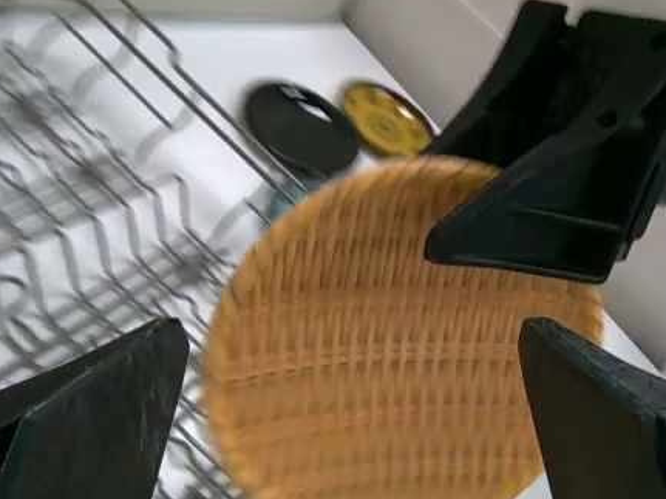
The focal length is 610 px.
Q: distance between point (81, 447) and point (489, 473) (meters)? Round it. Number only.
0.18
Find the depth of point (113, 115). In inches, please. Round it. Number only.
23
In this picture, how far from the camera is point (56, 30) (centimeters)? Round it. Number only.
62
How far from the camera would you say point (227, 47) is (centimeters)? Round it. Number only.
75
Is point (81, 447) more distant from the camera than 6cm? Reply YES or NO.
YES
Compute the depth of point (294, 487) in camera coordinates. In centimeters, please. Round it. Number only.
22
